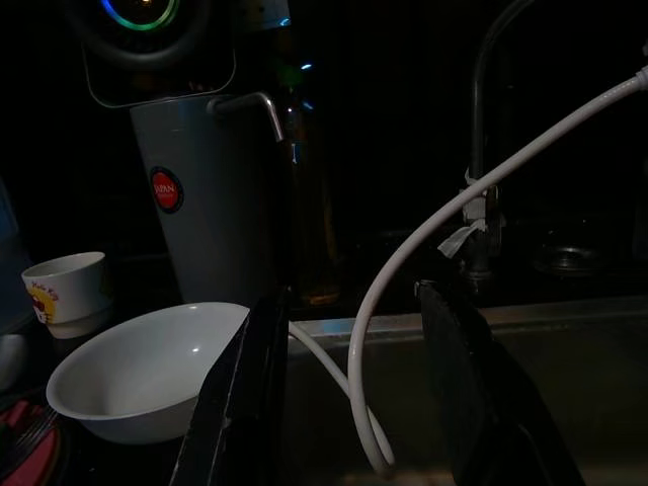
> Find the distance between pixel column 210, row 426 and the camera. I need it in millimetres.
64 mm
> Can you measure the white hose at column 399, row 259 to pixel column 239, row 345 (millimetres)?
305 mm
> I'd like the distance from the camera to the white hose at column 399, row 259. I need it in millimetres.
373 mm
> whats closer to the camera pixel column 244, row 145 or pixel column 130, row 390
pixel column 130, row 390
